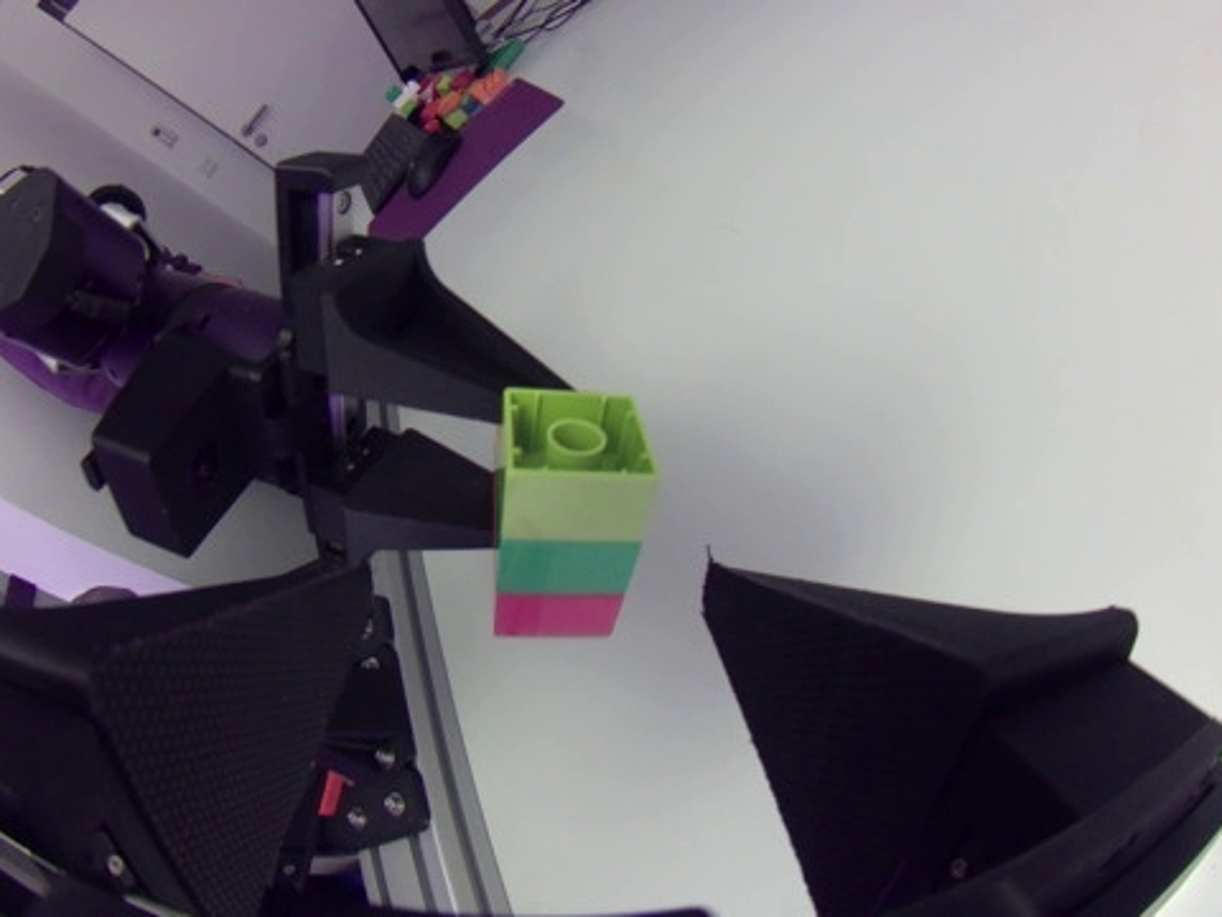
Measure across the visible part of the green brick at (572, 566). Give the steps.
True size ≈ 3.1 cm
Edges: (500, 566), (635, 566)
Apparent size = 635 - 500 = 135 px
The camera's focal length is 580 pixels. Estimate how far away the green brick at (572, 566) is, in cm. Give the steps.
Distance = focal length * true size / apparent size = 580 * 3.1 / 135 = 13.3 cm
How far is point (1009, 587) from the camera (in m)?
0.170
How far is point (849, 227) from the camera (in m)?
0.294
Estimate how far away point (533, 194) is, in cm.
56.1
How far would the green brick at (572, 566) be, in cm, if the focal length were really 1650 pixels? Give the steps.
Distance = focal length * true size / apparent size = 1650 * 3.1 / 135 = 37.9 cm
